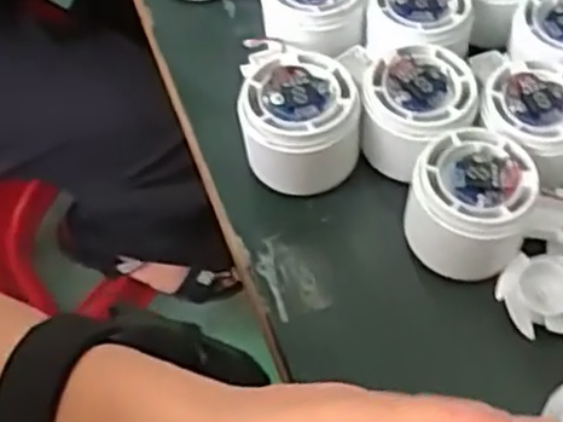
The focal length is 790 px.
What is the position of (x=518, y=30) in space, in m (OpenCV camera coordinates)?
(0.129, -0.098, 0.409)

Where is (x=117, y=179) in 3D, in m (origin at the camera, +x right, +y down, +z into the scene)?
(-0.134, -0.029, 0.696)

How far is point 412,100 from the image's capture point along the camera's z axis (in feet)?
1.255

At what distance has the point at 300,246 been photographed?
41.1cm

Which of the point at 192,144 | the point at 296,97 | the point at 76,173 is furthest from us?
the point at 76,173

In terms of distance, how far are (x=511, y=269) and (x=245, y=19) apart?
228 millimetres

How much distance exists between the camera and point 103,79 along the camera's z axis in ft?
2.152

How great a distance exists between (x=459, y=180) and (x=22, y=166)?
44.4 centimetres

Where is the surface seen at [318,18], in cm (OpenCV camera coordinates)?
(2.0, -10.3, 41.6)

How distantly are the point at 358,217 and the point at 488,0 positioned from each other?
144mm

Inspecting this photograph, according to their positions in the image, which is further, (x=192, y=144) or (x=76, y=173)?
(x=76, y=173)

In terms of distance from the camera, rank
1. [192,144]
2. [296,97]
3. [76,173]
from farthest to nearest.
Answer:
[76,173]
[192,144]
[296,97]

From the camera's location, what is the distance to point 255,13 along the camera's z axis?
0.488 meters

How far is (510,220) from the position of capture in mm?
342

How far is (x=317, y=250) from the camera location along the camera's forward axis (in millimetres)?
409

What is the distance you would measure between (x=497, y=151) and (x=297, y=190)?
10.5 cm

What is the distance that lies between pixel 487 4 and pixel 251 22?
0.481 ft

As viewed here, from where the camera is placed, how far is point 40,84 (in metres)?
0.671

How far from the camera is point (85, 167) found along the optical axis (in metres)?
0.685

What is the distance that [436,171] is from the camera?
1.172 feet

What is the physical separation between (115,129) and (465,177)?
13.67 inches
